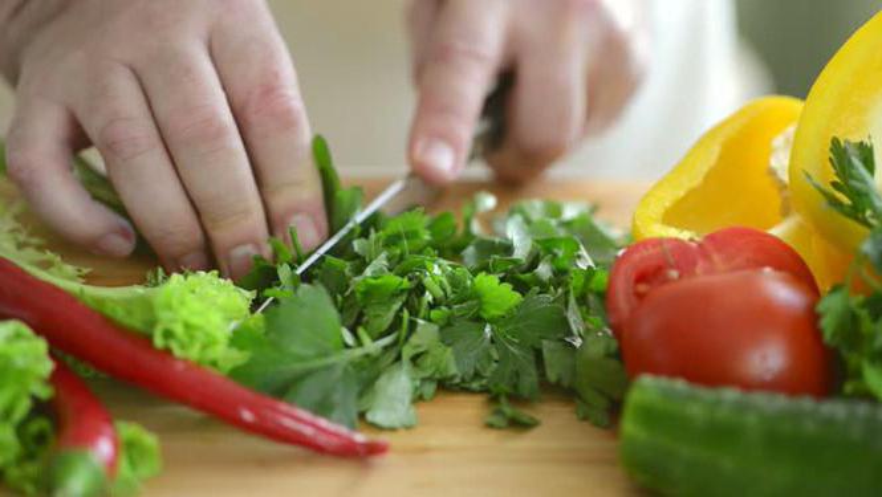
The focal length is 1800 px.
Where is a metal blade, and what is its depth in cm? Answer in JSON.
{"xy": [382, 202], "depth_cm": 71.3}
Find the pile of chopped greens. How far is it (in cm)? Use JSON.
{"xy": [438, 313], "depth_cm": 58.9}
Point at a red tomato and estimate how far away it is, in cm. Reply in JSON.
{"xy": [730, 334], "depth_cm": 53.2}
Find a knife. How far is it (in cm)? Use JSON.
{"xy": [413, 183], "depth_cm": 75.9}
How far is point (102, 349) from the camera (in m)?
0.551
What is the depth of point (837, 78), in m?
0.597
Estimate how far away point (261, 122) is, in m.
0.672
